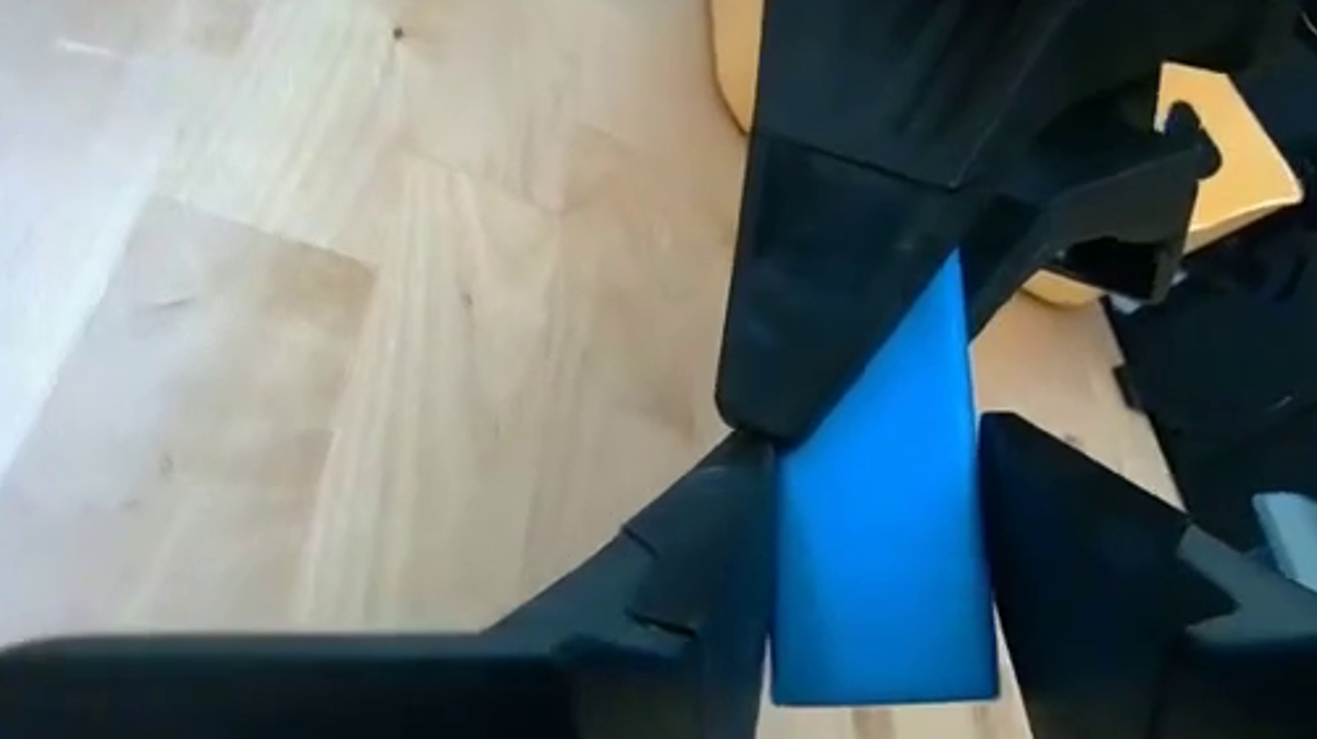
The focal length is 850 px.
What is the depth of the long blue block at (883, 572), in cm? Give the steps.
Physical size ≈ 3.9 cm
Endpoints: (883, 348), (883, 703)
Apparent size = 703 − 348 = 355 px
Distance from the camera = focal length × physical size ÷ apparent size = 850 × 3.9 ÷ 355 = 9.3 cm
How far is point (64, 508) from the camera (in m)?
0.146
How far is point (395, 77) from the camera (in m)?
0.251
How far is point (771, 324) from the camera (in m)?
0.101
